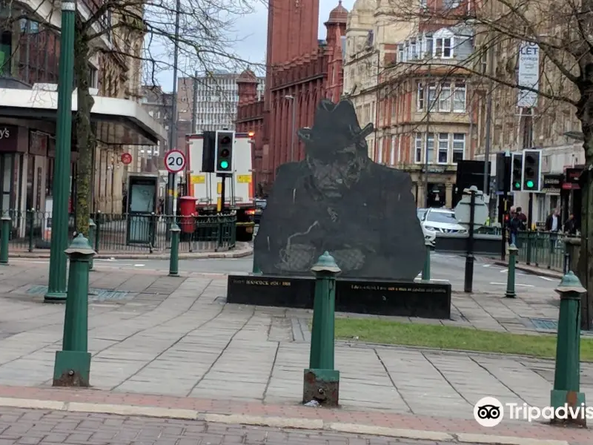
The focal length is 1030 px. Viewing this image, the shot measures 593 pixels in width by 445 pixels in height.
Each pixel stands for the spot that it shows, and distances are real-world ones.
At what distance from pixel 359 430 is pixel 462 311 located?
1119 centimetres

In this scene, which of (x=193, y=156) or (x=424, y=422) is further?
(x=193, y=156)

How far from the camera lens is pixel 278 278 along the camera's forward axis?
1710 cm

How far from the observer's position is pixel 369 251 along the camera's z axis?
1719cm

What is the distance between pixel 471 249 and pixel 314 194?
652 centimetres

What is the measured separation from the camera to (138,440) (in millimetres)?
6729

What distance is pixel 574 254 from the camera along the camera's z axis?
858 inches

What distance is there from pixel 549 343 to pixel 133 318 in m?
5.77

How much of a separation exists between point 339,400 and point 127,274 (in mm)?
13760

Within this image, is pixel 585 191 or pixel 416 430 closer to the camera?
pixel 416 430

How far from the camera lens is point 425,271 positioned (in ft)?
68.8

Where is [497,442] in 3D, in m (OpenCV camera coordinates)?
(1.44, 1.57, 7.34)

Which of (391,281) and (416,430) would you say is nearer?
(416,430)

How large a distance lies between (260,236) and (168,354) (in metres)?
6.73

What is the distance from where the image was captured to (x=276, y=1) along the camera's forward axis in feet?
70.2

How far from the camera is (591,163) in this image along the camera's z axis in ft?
53.5

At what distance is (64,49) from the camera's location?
593 inches

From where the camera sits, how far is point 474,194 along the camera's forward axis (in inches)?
871

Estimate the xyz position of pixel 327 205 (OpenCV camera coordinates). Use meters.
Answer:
(0.52, -0.28, 17.29)

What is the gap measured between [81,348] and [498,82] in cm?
1118

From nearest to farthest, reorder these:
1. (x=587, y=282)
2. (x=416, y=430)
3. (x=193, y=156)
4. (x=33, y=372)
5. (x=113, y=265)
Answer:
(x=416, y=430) → (x=33, y=372) → (x=587, y=282) → (x=113, y=265) → (x=193, y=156)

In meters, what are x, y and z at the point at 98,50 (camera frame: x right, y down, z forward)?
(-3.72, -3.25, 19.46)

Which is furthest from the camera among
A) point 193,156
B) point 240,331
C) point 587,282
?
point 193,156
